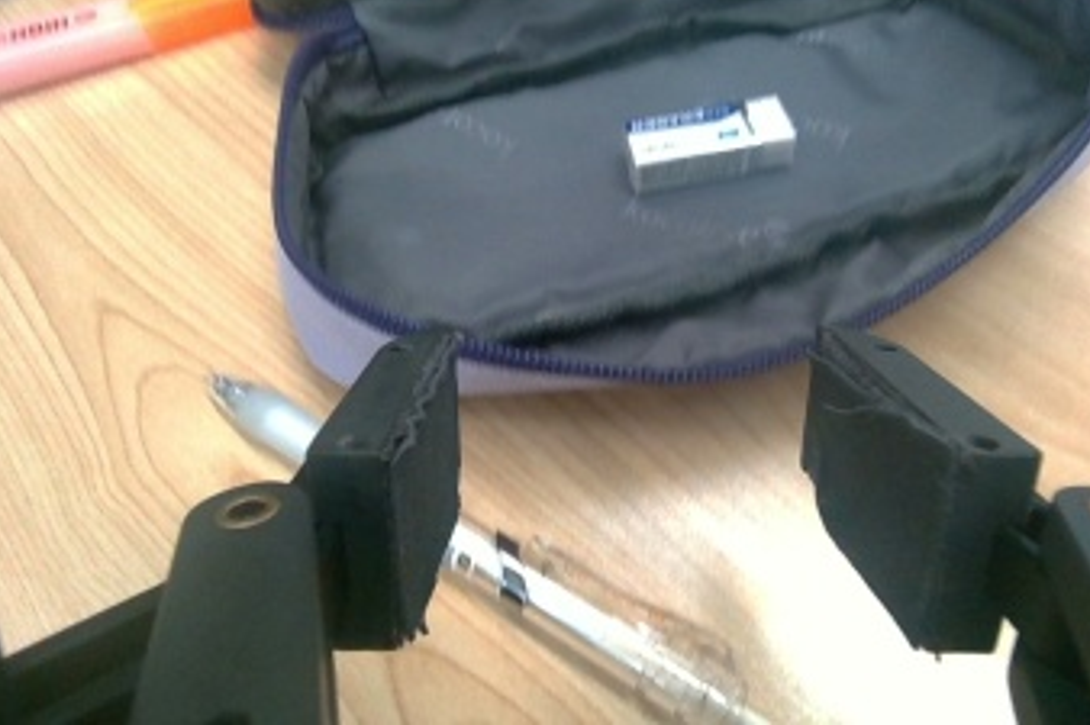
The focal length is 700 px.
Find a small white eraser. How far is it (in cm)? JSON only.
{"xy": [714, 143], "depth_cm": 18.2}
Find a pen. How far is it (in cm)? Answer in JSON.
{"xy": [536, 581], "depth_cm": 14.4}
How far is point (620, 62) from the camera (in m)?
0.219
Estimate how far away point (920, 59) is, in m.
0.206
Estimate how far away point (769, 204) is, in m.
0.179
